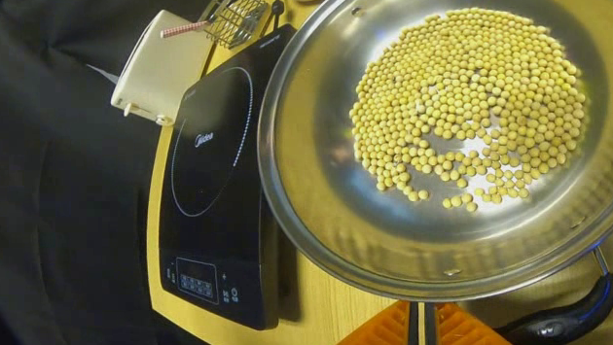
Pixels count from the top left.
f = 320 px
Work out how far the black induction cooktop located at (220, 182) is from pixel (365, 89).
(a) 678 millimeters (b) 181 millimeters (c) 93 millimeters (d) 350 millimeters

b

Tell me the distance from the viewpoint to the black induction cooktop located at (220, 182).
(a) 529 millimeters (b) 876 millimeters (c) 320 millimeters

c

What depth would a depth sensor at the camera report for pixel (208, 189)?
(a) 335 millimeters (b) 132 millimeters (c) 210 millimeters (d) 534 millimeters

a

